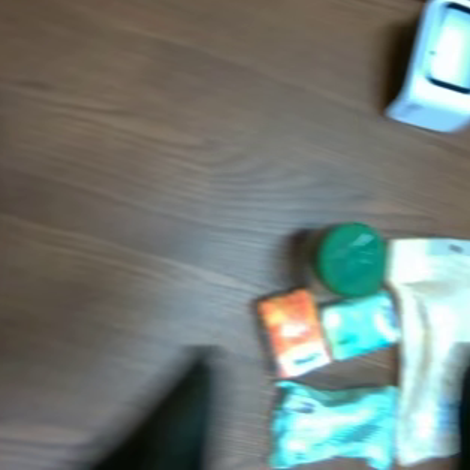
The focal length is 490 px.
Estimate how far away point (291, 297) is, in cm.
46.2
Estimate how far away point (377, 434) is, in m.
0.46
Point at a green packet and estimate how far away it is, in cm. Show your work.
Position in the image: (333, 424)
Edge pixels: (273, 423), (394, 430)
Size in pixels = √((394 - 273)² + (430 - 423)²) = 121 px
Actual size ≈ 11.8 cm
Distance = focal length × actual size / size in pixels = 490 × 11.8 / 121 = 47.8 cm
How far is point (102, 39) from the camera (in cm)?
46.6
